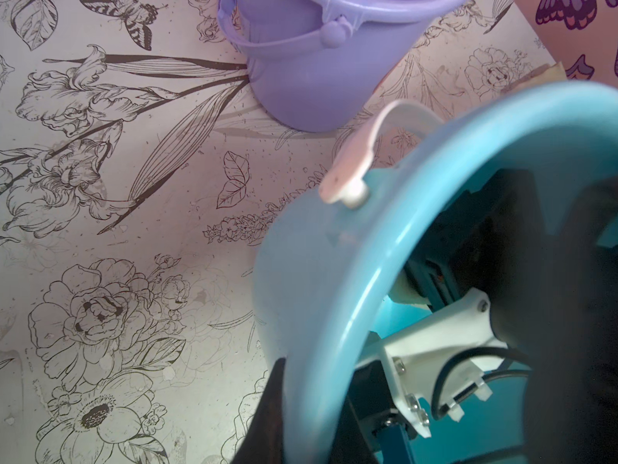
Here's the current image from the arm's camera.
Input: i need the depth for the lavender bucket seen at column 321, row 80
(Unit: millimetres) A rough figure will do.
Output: 234mm
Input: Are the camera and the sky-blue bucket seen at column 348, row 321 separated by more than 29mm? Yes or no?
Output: yes
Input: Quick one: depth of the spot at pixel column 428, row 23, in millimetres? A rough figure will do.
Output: 196mm
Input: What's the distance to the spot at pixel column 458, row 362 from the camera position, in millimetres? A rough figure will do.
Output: 127mm
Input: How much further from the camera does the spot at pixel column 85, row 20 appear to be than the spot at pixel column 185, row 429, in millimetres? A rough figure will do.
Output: 49mm
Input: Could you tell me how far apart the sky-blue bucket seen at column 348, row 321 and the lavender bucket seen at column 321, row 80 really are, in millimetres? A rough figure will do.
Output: 231mm
